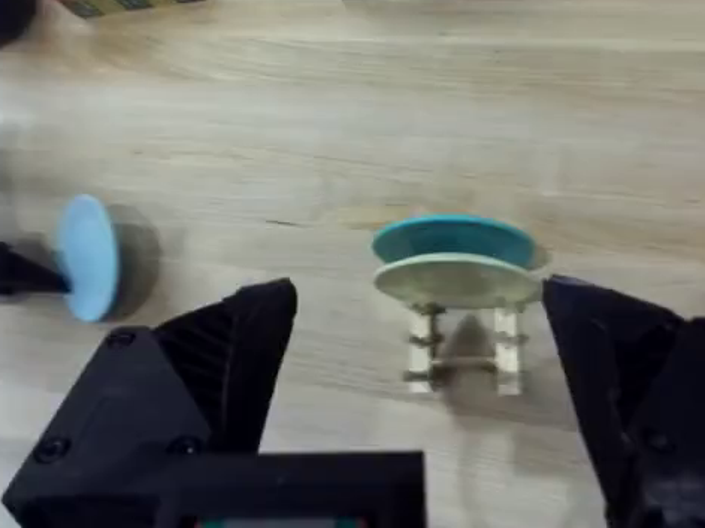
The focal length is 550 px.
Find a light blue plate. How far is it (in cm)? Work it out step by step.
Pixel: (88, 246)
Opposite edges: (88, 196), (88, 321)
Span in the image = 321 − 196 = 125 px
Physical span ≈ 11.5 cm
Distance from the camera = focal length × physical span / span in the image = 550 × 11.5 / 125 = 50.6 cm
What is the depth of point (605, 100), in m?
0.46
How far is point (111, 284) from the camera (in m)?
0.48
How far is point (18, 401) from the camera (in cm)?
50.9
